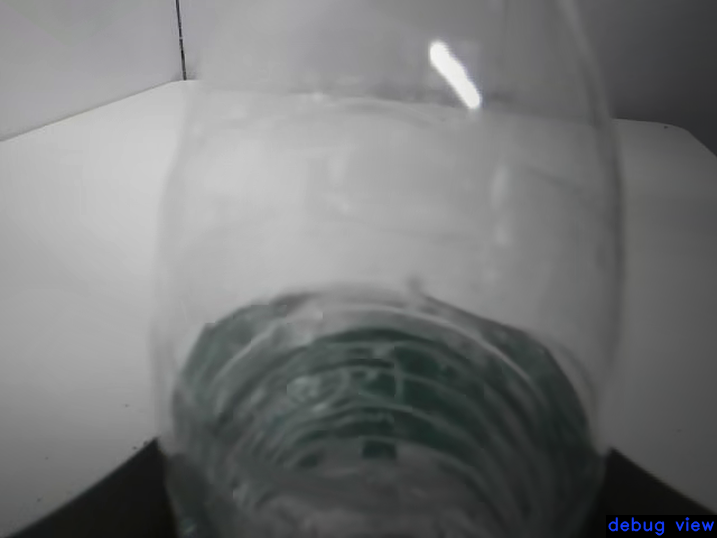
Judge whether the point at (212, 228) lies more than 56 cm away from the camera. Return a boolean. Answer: false
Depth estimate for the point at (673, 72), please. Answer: 52.5 cm
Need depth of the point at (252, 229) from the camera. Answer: 33.9 cm
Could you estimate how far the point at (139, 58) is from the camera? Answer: 57.7 cm
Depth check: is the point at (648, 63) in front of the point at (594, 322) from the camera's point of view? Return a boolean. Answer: false
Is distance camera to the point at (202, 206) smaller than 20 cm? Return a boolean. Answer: false
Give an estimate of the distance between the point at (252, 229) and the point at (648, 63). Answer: 42.0 cm
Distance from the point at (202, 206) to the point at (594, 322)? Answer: 24.2 cm
